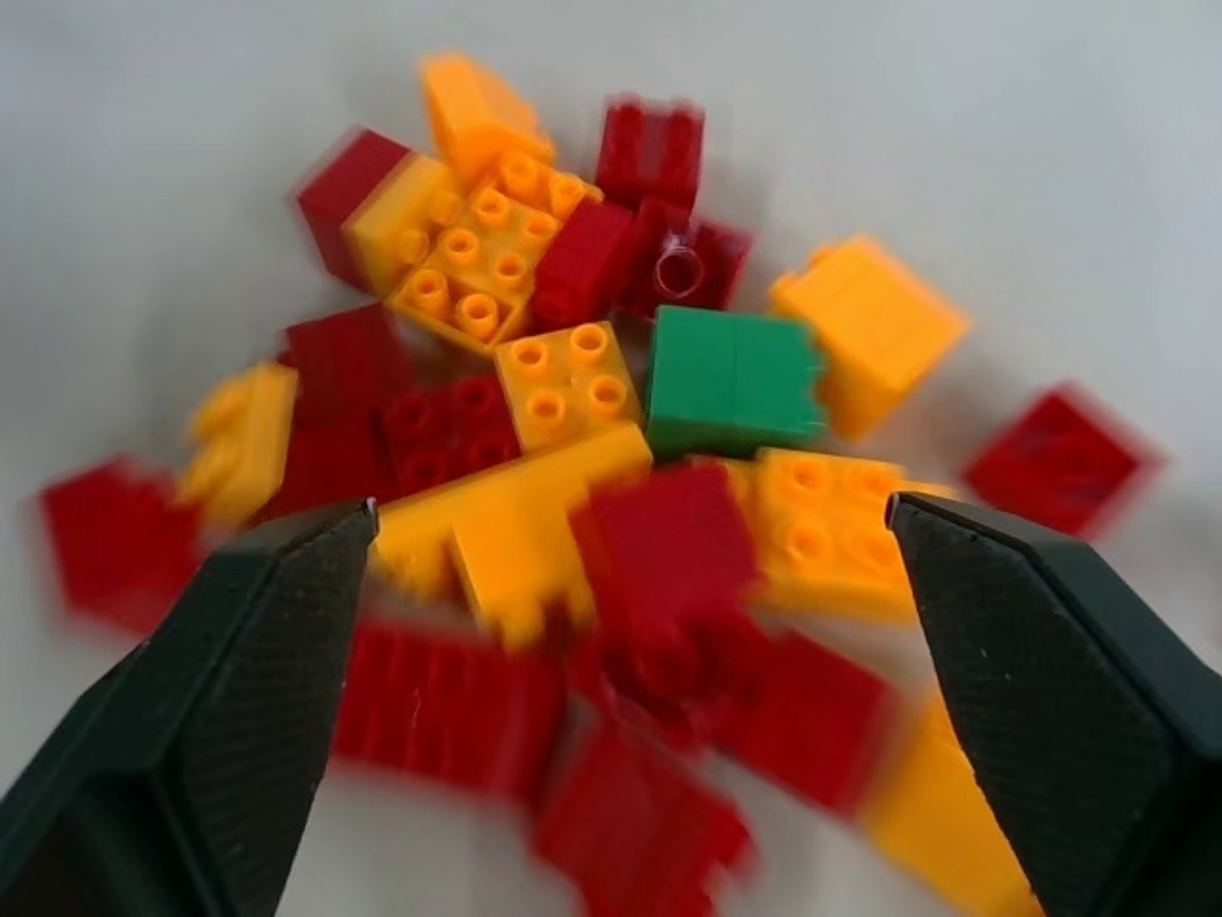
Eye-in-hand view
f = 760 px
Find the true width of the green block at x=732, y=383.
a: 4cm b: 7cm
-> a
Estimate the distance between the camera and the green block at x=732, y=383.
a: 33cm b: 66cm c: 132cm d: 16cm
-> d
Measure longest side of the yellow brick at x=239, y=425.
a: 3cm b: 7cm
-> a
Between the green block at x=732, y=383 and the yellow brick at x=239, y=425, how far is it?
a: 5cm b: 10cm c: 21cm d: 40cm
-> b
